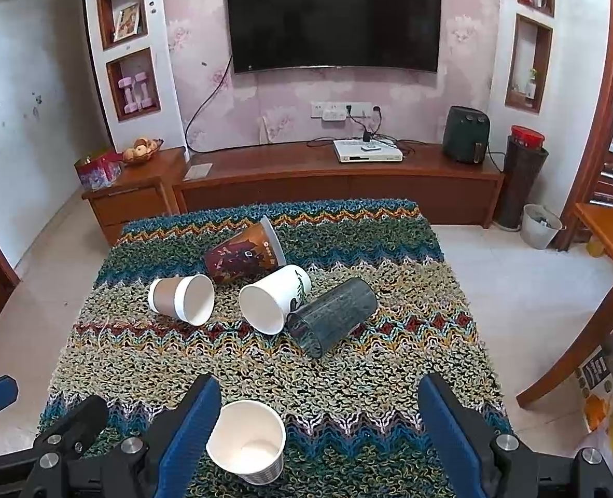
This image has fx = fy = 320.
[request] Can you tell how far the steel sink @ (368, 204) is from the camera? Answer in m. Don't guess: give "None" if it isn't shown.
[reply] None
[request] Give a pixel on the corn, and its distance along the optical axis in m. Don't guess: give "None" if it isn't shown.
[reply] None
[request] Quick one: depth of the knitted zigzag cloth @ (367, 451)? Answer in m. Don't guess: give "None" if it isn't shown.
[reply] Approx. 0.3m.
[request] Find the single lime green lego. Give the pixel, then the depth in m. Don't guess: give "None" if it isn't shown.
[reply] None
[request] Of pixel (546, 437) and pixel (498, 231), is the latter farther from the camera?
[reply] Yes.
